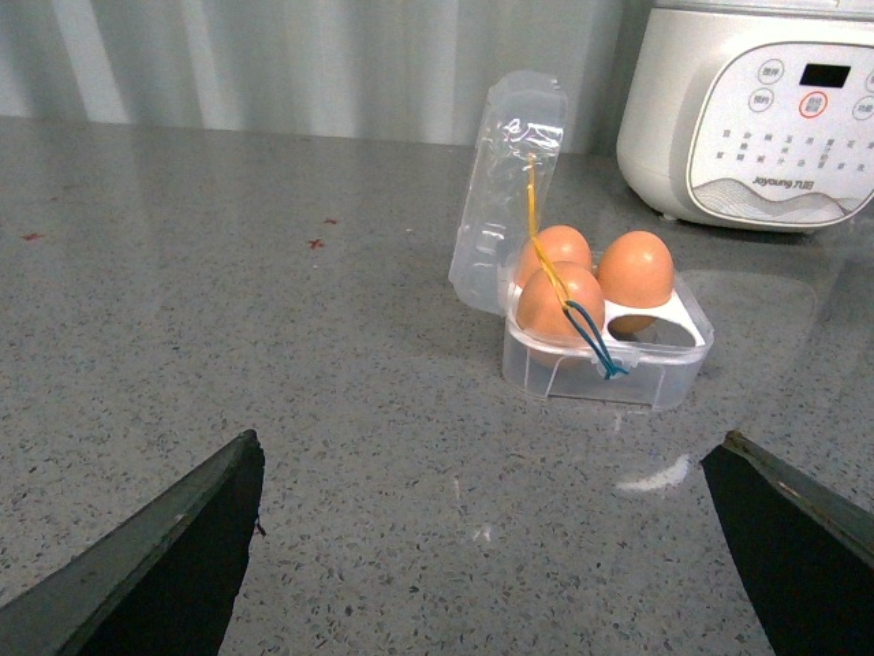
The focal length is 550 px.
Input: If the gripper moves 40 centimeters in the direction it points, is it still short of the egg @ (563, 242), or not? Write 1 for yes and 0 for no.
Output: 0
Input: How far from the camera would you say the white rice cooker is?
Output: 41.1 centimeters.
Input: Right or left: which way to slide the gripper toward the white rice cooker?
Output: Right.
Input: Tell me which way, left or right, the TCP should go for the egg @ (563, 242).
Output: Right.
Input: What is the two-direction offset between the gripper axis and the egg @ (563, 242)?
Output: Right: 5.9 centimeters, down: 3.2 centimeters.
